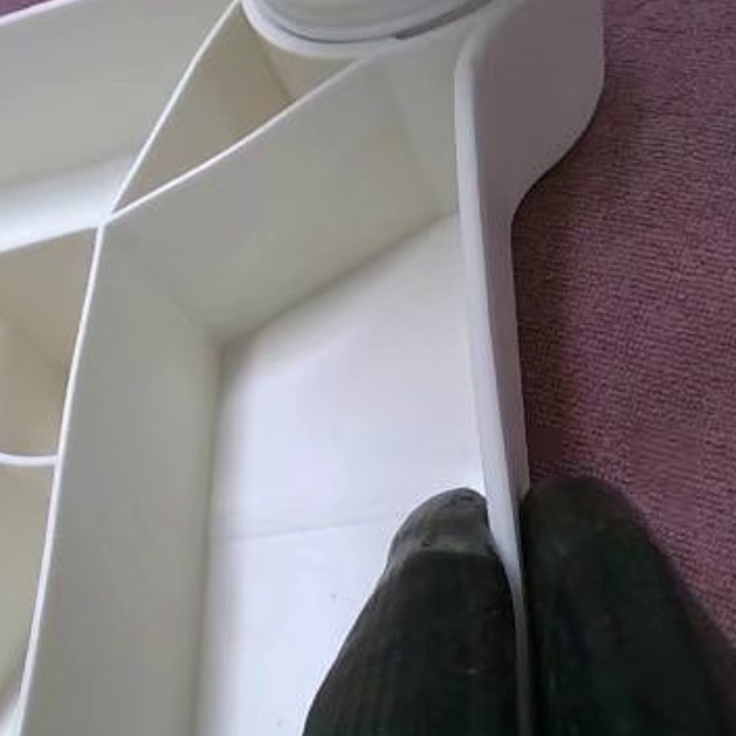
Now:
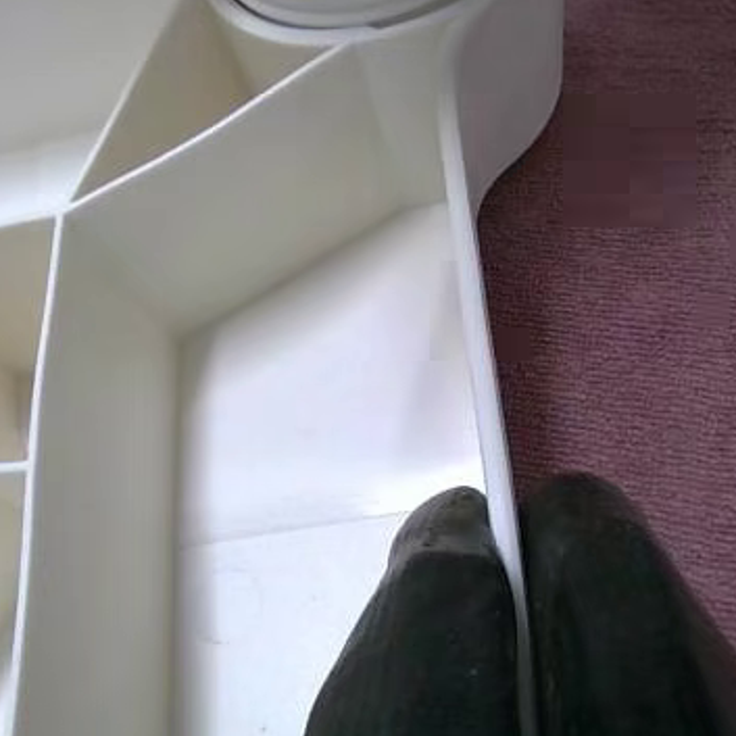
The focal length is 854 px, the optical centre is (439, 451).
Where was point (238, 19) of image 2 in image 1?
moved
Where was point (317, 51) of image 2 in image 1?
moved
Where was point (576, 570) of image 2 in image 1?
on the gripper
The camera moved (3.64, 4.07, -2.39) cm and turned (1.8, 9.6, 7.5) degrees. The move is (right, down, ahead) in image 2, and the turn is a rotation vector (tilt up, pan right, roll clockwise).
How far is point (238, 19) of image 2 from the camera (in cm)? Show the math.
In image 1: it moved, so can't triangulate
Estimated depth: about 13.9 cm
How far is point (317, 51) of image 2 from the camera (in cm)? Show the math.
In image 1: it moved, so can't triangulate
Estimated depth: about 13.5 cm
